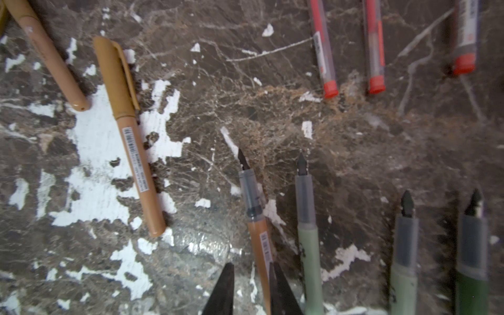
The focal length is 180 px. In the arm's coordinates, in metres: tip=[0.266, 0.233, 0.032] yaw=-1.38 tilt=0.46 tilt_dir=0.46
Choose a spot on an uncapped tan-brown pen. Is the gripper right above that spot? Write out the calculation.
Uncapped tan-brown pen: pixel (259, 240)
Spot straight below the gripper: (254, 243)
Gap right in the image: about 0.004 m
Gap up in the image: about 0.002 m
Image right, in the arm's axes = (cos(yaw), sin(yaw)) = (cos(-1.38), sin(-1.38)) = (0.190, -0.982)
Image up, in the arm's axes = (-sin(yaw), cos(yaw)) = (0.982, 0.190)
Move = gap right * image right + gap up * image up = 0.004 * (0.190, -0.982) + 0.002 * (0.982, 0.190) = (0.003, -0.004) m
Goal = tip + move = (0.266, 0.233) + (0.003, -0.004) = (0.269, 0.229) m
Length of the move = sqrt(0.003^2 + (-0.004)^2) = 0.005 m
Lined up (within 0.02 m)? 0.005 < 0.02, so yes
